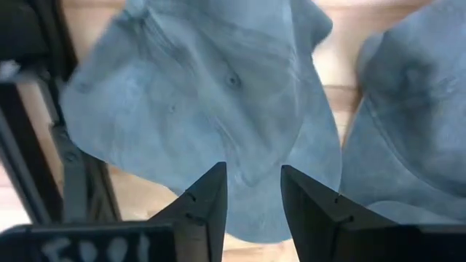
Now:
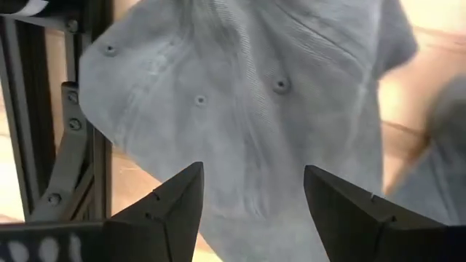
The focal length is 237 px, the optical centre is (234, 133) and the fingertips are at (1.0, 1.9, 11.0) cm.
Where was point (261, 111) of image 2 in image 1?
[222, 105]
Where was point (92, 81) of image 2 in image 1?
[77, 117]
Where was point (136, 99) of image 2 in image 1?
[120, 121]
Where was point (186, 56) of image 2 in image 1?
[151, 76]
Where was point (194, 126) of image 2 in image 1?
[174, 130]
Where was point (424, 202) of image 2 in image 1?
[371, 141]
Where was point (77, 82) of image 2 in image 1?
[63, 120]
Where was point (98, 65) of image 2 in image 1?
[79, 102]
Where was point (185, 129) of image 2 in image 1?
[167, 135]
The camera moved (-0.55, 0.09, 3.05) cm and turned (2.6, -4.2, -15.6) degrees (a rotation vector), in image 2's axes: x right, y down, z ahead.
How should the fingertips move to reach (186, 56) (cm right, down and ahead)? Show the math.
In image 1: (151, 76)
Lens distortion: small
With the camera's turn undone = (151, 76) rotated by (-2.6, 4.2, 15.6) degrees = (187, 71)
Disparity in y = 71 - 56 = 15 px
Pixels from centre = 71 - 133 = -62 px
Depth = (focal length · move down - pixels from centre · move ahead) / disparity = (237 · 0.09 - (-62) · 3.05) / 15 = (21.33 - (-189.1)) / 15 = 210.43 / 15 = 14.0 cm
Right of the camera = (x - centre x) · depth / focal length = (186 - 234) · 14.0 / 237 = -2.8 cm
Down from the camera = (y - centre y) · depth / focal length = (56 - 133) · 14.0 / 237 = -4.5 cm
From the fingertips = (right, down, depth) - fingertips = (-2.8, -4.5, 14.0) - (1.0, 1.9, 11.0) = (-3.8, -6.4, 3.0) cm
Between the fingers? no
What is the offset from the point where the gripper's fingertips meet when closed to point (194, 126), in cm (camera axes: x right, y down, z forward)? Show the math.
In image 1: (174, 130)
Lens distortion: small
With the camera's turn undone = (174, 130) rotated by (-2.6, 4.2, 15.6) degrees = (194, 127)
Disparity in y = 127 - 126 = 1 px, too small to triangulate
Depth by eye ≈ 16.6 cm
Right of the camera = (x - centre x) · depth / focal length = (194 - 234) · 16.6 / 237 = -2.8 cm
Down from the camera = (y - centre y) · depth / focal length = (126 - 133) · 16.6 / 237 = -0.5 cm
From the fingertips = (right, down, depth) - fingertips = (-2.8, -0.5, 16.6) - (1.0, 1.9, 11.0) = (-3.8, -2.4, 5.6) cm
Between the fingers? no
